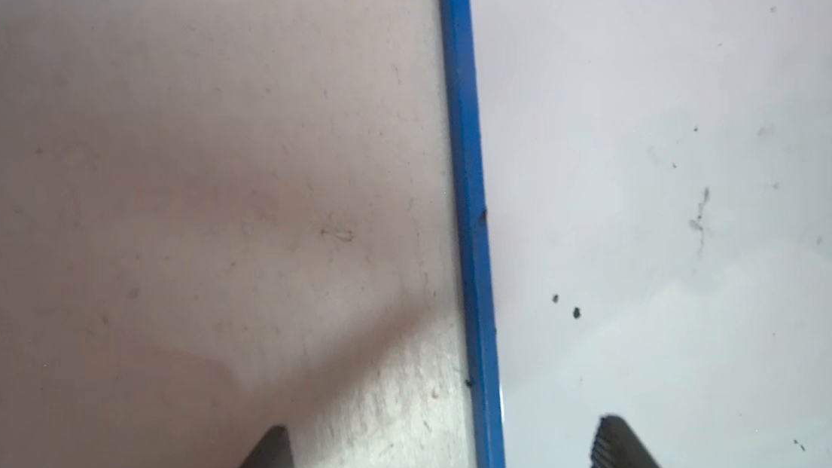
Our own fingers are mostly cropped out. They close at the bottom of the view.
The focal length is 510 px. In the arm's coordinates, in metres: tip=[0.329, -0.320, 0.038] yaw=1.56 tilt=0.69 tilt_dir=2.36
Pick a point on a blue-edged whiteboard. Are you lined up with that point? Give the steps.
Blue-edged whiteboard: pixel (701, 84)
Spot straight below the gripper: (371, 410)
Error right in the image ≈ 0.113 m
Error up in the image ≈ 0.078 m
Image right, in the arm's axes = (cos(yaw), sin(yaw)) = (cos(1.56), sin(1.56)) = (0.011, 1.000)
Image up, in the arm's axes = (-sin(yaw), cos(yaw)) = (-1.000, 0.011)
Move = error right × image right + error up × image up = 0.113 × (0.011, 1.000) + 0.078 × (-1.000, 0.011) = (-0.077, 0.114) m
Target = tip + move = (0.329, -0.320) + (-0.077, 0.114) = (0.252, -0.206) m
Distance to move = √((-0.077)² + 0.114²) = 0.138 m
Lined up (within 0.02 m)? 0.138 ≥ 0.02, so no
